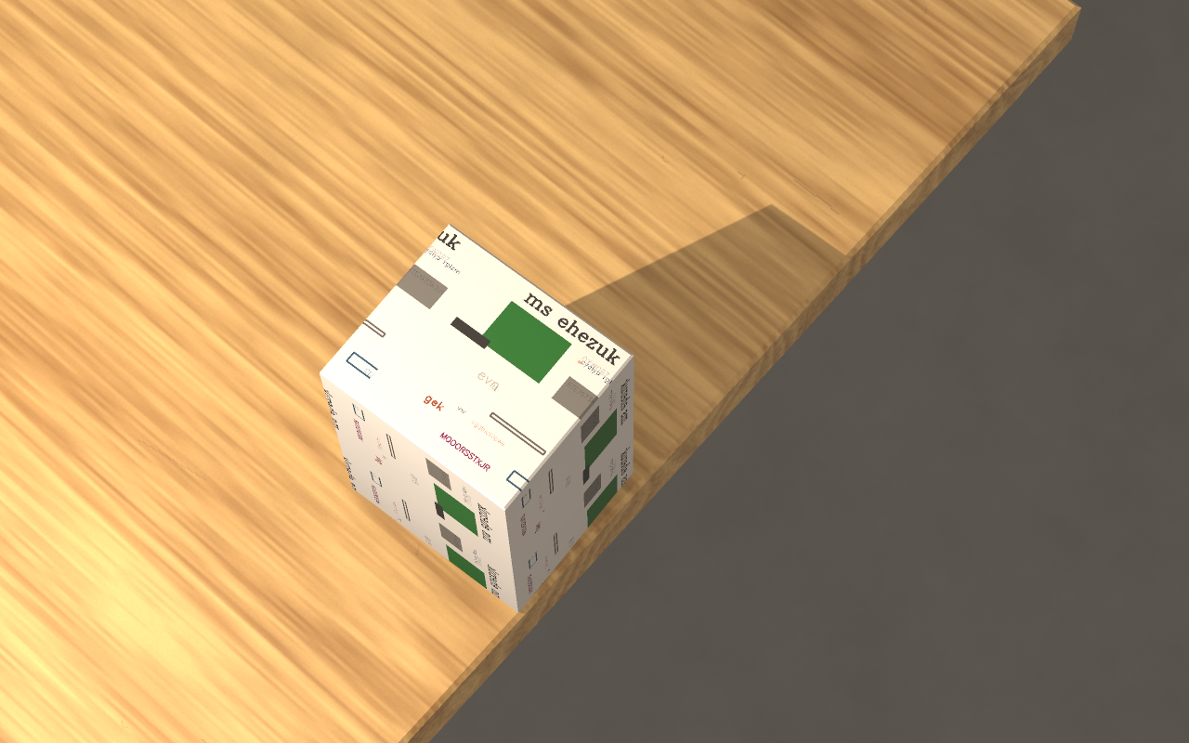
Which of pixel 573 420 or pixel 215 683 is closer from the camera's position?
pixel 573 420

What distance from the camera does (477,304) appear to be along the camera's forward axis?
34.82 inches

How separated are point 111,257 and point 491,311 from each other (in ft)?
0.662

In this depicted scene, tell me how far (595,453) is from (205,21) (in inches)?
10.32

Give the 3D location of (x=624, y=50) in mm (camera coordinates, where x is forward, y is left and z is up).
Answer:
(1048, -12, 124)

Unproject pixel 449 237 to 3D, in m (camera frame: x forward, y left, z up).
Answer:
(0.893, 0.048, 0.044)

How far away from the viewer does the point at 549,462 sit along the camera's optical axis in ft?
2.855

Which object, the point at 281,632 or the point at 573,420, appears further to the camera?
the point at 281,632

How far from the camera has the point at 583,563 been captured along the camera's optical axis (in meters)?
0.991

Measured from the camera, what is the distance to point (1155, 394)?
70.18 inches

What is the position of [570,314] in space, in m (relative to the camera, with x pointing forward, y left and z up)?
(0.883, 0.008, 0.019)

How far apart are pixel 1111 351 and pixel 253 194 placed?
2.955 feet

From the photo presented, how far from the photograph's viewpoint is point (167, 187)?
1.029 metres

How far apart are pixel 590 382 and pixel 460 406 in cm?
4.2

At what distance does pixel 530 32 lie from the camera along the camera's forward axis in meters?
1.052

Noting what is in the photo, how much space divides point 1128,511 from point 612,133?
0.814m

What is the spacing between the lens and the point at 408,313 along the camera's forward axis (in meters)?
0.883

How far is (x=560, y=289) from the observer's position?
101.2cm

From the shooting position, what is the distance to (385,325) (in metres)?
0.882

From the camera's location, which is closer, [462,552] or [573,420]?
[573,420]

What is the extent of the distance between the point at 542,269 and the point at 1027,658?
79.3 centimetres
